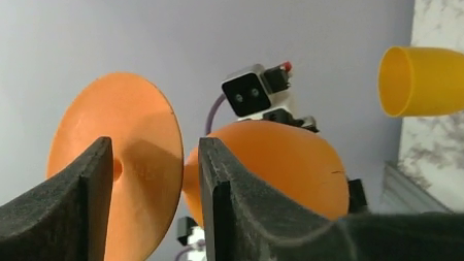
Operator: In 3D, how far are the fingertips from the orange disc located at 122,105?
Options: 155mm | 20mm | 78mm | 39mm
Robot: 20mm
